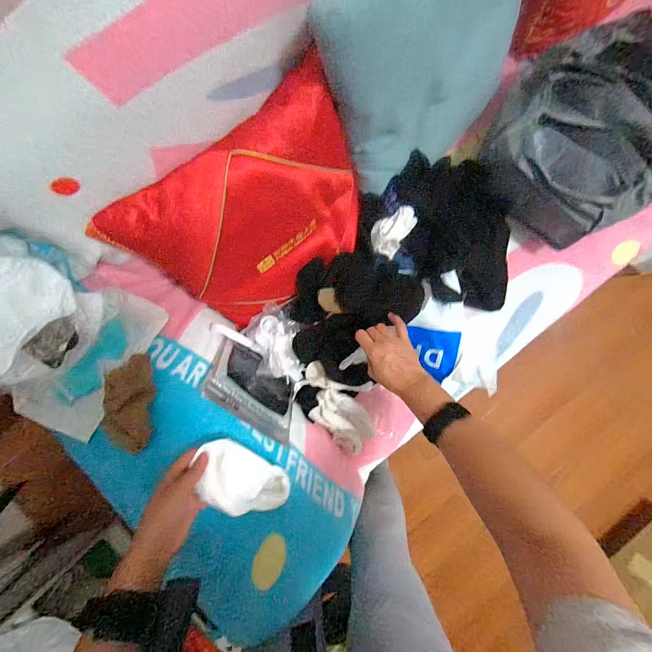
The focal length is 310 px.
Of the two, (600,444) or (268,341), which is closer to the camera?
(268,341)

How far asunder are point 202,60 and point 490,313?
2.050 feet

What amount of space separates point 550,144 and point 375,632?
34.06 inches

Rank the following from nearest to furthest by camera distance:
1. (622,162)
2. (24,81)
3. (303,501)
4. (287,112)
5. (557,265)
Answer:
(24,81)
(287,112)
(303,501)
(622,162)
(557,265)

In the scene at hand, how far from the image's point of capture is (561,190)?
51.0 centimetres

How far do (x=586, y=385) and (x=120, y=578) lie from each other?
1454 mm

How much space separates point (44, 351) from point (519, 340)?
0.821 metres

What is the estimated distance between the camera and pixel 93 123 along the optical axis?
30.3cm

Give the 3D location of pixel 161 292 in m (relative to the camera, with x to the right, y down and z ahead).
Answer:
(-0.271, -0.055, 0.497)

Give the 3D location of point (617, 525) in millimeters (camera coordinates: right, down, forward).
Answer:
(1030, 706, 1091)

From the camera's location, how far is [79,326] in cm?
38.5

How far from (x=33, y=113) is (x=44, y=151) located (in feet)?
0.103

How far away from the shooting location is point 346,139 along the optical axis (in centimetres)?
45.0

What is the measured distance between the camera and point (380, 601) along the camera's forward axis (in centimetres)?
45.5

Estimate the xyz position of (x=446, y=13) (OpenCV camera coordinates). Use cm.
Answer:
(14.0, -36.4, 35.7)

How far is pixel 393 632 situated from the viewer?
41.6 centimetres

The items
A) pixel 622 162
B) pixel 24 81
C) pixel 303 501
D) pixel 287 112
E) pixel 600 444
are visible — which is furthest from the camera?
pixel 600 444

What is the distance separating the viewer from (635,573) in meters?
1.038

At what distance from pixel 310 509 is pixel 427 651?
0.222 meters

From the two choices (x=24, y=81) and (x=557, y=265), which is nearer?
(x=24, y=81)

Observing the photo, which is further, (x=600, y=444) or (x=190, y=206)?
(x=600, y=444)

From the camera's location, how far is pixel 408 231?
580 millimetres

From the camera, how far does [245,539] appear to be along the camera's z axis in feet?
1.401
